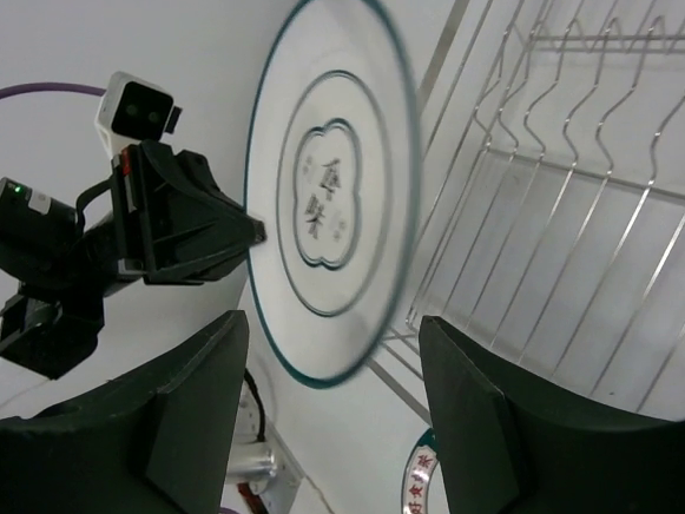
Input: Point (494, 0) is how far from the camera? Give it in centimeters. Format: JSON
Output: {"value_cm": 50.6}
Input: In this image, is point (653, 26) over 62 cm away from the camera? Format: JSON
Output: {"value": false}
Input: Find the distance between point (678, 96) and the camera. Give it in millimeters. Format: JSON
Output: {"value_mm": 345}
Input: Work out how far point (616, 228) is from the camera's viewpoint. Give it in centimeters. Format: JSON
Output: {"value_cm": 36.1}
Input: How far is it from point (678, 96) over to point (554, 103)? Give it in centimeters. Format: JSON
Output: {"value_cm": 10.0}
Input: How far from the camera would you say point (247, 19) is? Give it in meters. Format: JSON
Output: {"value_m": 0.809}
